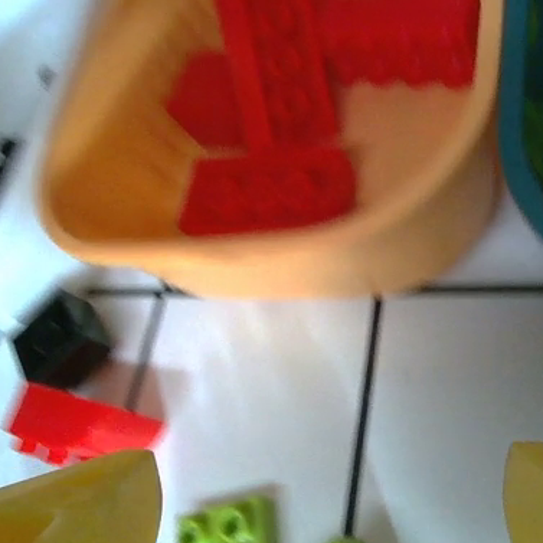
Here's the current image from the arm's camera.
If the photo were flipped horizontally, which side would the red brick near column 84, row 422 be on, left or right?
right
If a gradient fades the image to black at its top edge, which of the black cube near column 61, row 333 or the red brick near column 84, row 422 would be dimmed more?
the black cube
